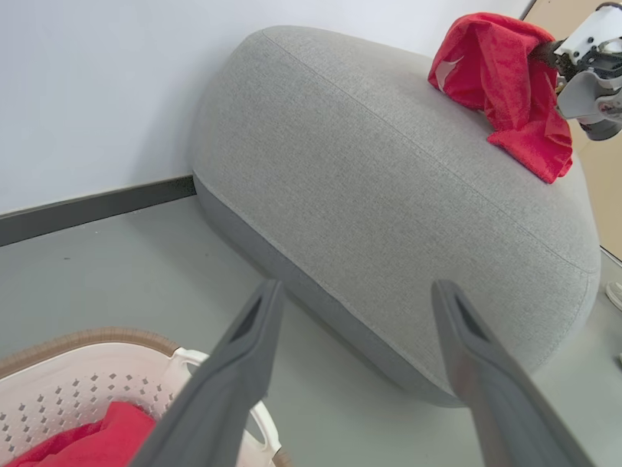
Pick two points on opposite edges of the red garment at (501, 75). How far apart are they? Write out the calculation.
Actual span ≈ 17.6 cm
Edge pixels: (446, 36), (565, 120)
Apparent span = √((565 - 446)² + (120 - 36)²) = 146 px
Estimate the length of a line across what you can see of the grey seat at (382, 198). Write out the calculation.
Actual span ≈ 52.4 cm
Edge pixels: (215, 78), (572, 334)
Apparent span = √((572 - 215)² + (334 - 78)²) = 439 px
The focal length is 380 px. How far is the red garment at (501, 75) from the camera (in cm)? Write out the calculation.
Distance = focal length · actual span / apparent span = 380 · 17.6 / 146 = 45.8 cm
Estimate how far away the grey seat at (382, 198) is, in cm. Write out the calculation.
Distance = focal length · actual span / apparent span = 380 · 52.4 / 439 = 45.4 cm
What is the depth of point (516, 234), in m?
0.39
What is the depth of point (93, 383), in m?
0.29
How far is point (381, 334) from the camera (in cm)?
47.6
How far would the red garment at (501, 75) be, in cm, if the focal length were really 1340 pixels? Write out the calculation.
Distance = focal length · actual span / apparent span = 1340 · 17.6 / 146 = 161.5 cm
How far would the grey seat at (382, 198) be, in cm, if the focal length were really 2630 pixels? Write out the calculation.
Distance = focal length · actual span / apparent span = 2630 · 52.4 / 439 = 313.9 cm
